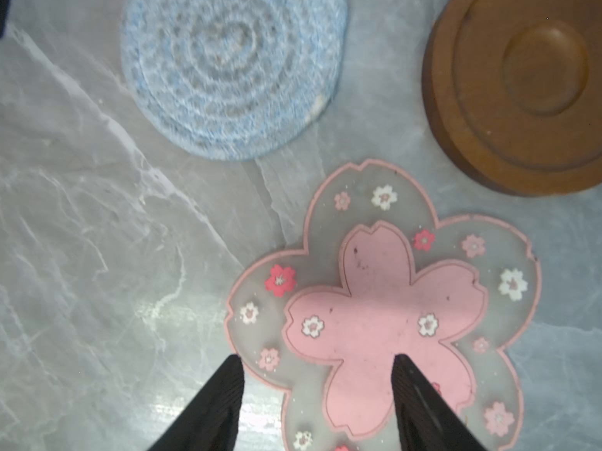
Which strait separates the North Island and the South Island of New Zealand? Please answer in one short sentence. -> The Cook Strait separates the two islands.
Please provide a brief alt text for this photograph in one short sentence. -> Three differently styled coasters rest on a grey surface, with two dark gripper fingertips at the lower edge.
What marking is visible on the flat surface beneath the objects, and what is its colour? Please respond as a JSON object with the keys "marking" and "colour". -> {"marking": "marble-like veins", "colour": "white"}
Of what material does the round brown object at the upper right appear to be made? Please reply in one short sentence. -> It appears to be made of wood.
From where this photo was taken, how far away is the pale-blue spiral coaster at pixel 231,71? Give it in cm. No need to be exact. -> 13 centimetres.
